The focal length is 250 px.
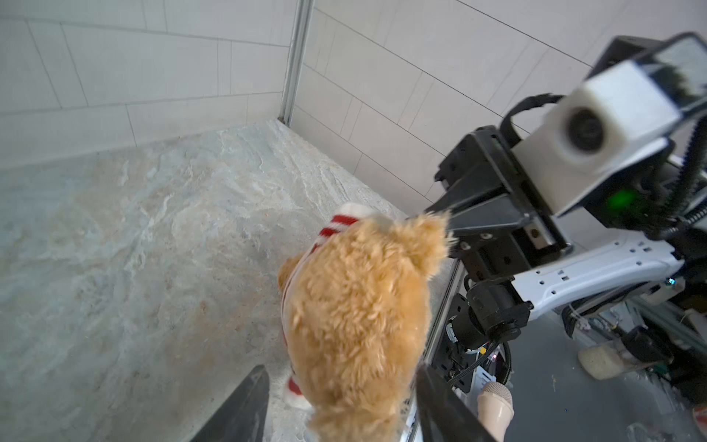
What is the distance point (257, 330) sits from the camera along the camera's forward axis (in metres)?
0.377

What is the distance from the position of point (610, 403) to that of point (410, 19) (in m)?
0.916

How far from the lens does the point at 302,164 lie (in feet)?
2.362

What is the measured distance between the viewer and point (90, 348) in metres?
0.296

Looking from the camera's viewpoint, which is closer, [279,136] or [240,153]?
[240,153]

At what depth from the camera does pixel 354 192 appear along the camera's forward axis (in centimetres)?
71.9

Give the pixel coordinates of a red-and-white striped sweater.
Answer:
(336, 225)

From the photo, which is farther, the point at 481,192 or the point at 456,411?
the point at 481,192

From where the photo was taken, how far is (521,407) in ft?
1.452

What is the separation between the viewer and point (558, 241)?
0.533ft

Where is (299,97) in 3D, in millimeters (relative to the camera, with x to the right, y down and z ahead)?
(-143, -438, 841)

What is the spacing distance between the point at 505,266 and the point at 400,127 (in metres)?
0.608

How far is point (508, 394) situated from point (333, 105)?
2.608ft

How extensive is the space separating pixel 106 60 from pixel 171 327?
0.471 meters

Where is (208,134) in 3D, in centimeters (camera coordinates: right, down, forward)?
(-35.1, -24.9, 65.4)

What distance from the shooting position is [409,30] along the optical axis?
0.604m

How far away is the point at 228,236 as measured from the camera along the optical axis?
18.47 inches

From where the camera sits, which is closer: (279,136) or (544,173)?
(544,173)
